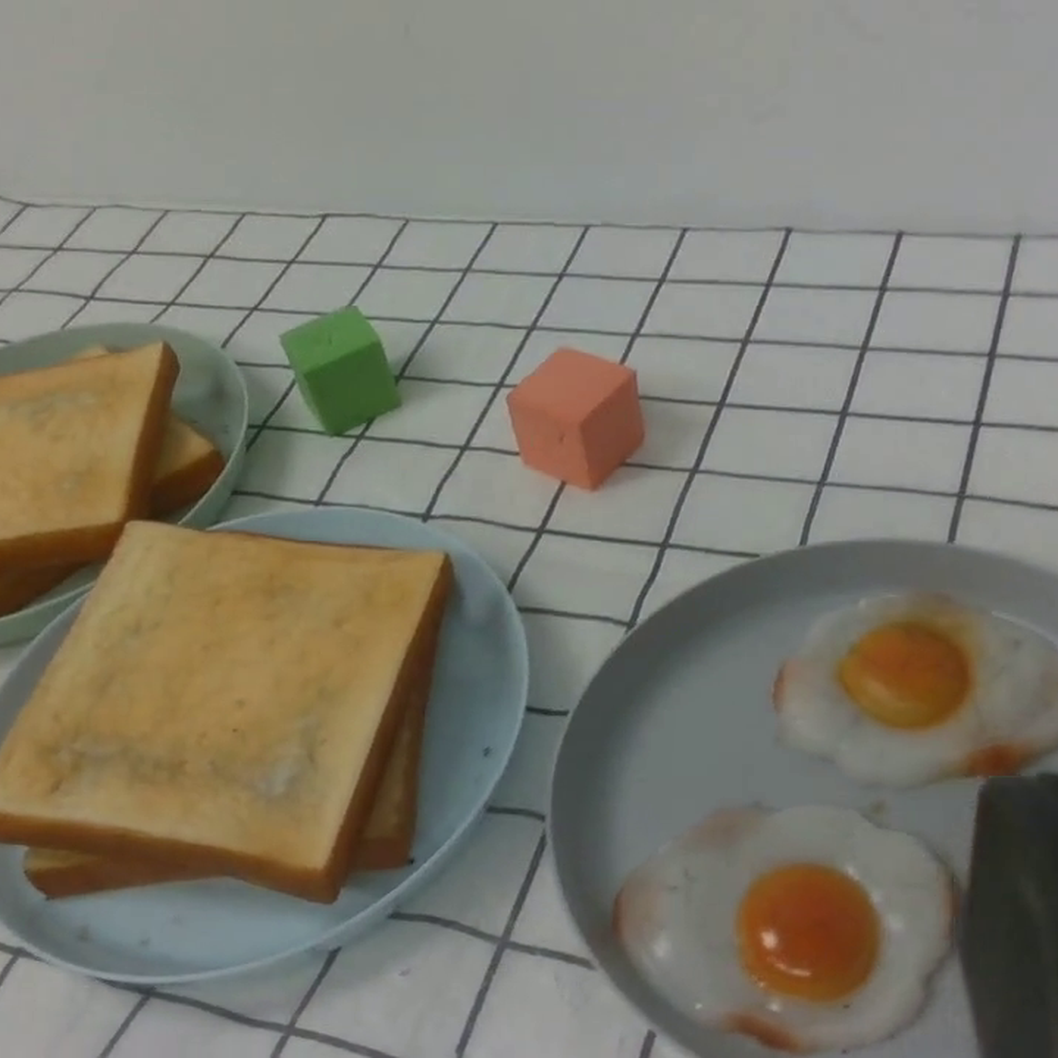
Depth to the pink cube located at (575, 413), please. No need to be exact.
The depth is 0.49 m.
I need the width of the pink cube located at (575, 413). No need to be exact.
Around 0.05 m across.
